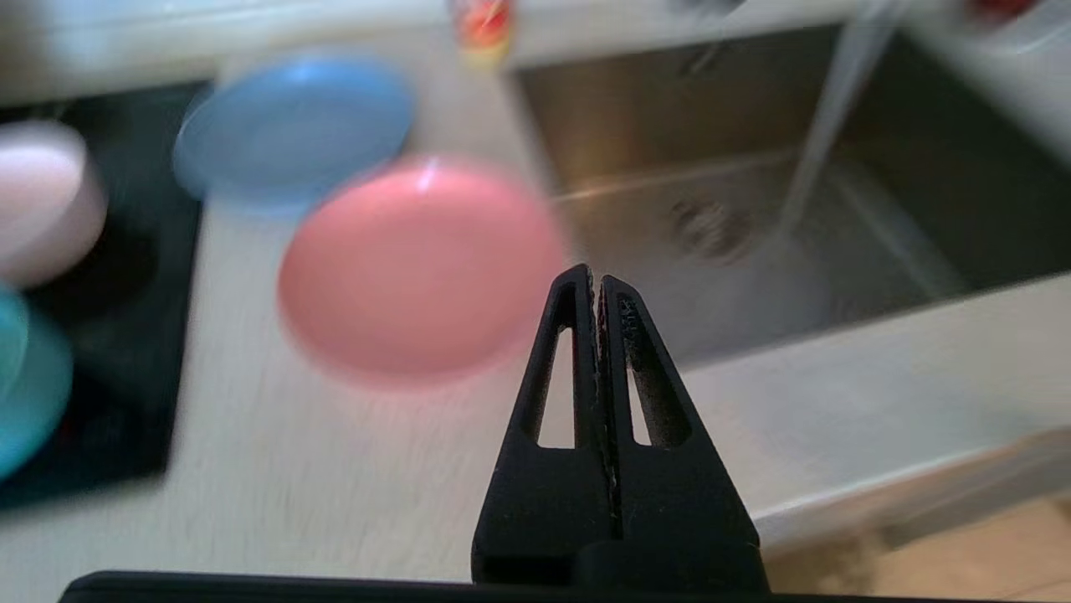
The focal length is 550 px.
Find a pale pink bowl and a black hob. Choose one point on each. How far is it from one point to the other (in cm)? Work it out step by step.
Pale pink bowl: pixel (425, 258), depth: about 43.2 cm
Black hob: pixel (117, 302), depth: about 40.9 cm
Gap across the image: about 23.3 cm
Depth gap = 43.2 - 40.9 = 2.3 cm
Distance = sqrt(gap across the image^2 + depth gap^2) = sqrt(23.3^2 + 2.3^2) = 23.4 cm
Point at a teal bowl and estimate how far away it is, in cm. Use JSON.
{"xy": [35, 348], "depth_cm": 33.2}
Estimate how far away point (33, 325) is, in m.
0.34
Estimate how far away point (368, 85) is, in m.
0.55
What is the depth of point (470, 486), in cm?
32.8
